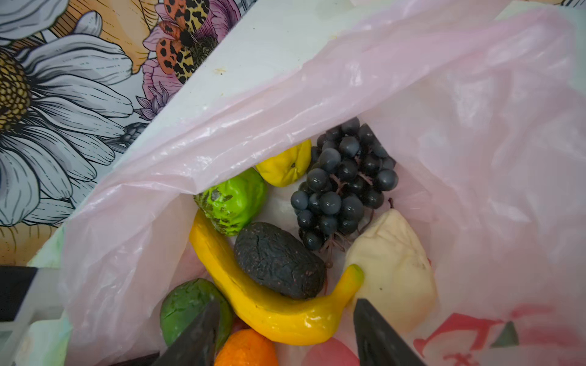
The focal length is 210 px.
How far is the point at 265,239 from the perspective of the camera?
171mm

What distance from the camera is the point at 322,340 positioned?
0.453 feet

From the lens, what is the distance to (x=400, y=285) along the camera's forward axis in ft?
0.439

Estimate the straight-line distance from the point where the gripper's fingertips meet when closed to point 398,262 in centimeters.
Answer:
8.7

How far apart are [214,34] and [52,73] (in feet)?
0.914

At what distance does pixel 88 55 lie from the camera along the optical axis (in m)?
0.301

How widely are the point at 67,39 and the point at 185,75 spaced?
0.564 ft

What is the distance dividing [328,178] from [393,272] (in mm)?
80

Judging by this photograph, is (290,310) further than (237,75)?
No

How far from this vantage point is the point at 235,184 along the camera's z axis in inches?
7.31

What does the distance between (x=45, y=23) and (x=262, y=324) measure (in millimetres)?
424

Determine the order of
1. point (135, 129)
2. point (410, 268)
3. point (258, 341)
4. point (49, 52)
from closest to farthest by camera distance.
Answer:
point (410, 268)
point (258, 341)
point (49, 52)
point (135, 129)

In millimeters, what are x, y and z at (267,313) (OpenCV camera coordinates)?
(-15, 86, 157)

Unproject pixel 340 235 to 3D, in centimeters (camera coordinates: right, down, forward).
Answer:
(4.8, 3.5, 18.3)

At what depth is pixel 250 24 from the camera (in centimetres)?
37.7

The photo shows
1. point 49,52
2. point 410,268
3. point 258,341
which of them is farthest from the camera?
point 49,52

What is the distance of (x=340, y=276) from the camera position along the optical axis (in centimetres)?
19.4

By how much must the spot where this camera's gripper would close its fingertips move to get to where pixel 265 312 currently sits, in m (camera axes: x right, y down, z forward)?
(-0.016, 0.035, 0.064)

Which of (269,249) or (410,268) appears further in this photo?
(269,249)

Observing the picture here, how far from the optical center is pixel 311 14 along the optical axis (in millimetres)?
347

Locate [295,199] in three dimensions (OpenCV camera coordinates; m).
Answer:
(0.008, 0.005, 0.194)

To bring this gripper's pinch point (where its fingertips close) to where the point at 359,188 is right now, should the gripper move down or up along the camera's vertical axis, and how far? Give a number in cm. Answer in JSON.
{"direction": "up", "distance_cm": 5.4}

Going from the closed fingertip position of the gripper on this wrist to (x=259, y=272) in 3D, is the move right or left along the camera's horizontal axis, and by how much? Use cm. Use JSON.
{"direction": "left", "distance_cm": 2.1}

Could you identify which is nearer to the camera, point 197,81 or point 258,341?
point 258,341

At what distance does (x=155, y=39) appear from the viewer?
358mm

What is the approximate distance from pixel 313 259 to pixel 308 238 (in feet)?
0.064
